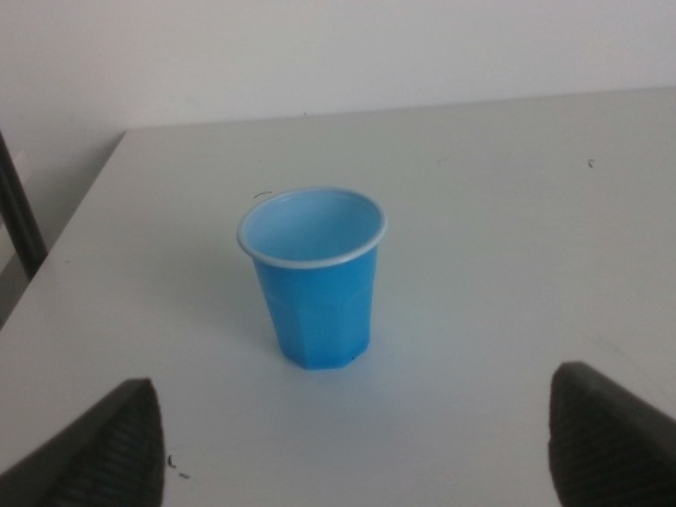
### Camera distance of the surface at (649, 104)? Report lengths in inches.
22.5in

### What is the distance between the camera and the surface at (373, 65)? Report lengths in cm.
58.7cm

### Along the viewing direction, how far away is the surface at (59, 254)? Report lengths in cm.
44.7cm

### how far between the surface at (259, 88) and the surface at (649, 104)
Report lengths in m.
0.355m

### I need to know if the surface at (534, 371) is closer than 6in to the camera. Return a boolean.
false

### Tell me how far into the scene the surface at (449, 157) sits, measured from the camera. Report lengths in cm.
51.9cm

